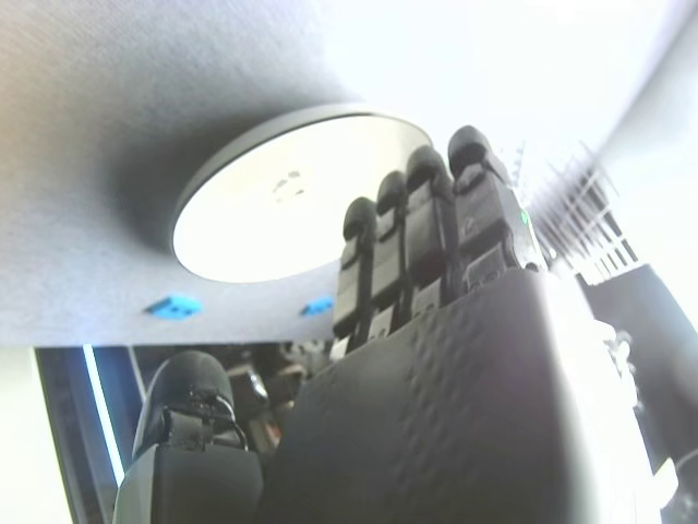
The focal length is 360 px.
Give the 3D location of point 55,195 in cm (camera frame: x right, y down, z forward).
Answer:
(-15.9, -4.2, 17.6)

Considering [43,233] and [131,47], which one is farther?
[43,233]

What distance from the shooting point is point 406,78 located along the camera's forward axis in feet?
0.71

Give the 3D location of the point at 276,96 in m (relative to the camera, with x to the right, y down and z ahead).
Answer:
(-0.050, -0.095, 0.186)

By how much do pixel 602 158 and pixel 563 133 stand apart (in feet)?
0.57

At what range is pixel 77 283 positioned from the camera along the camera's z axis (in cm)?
24.7

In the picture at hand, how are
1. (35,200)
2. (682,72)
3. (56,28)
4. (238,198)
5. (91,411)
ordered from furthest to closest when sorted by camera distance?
(91,411) → (682,72) → (238,198) → (35,200) → (56,28)

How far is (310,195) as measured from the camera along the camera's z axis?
27.6 cm

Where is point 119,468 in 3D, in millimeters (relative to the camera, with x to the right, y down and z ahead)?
(-358, 268, 498)

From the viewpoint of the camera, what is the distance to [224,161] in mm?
170

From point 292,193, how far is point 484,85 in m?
0.16

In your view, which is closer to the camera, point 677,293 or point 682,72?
point 682,72

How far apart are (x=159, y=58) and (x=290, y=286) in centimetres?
31.6

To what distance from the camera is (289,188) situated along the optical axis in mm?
253

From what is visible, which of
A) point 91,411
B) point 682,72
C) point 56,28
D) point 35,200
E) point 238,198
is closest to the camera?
point 56,28

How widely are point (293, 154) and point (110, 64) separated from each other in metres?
0.10

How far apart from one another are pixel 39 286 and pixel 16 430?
1.151 ft

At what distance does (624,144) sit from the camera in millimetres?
468

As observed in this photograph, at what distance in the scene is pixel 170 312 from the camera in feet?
1.11

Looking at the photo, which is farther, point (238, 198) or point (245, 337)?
point (245, 337)

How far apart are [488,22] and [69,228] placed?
0.27 meters

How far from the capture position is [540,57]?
261 mm

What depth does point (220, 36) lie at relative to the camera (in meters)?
0.15
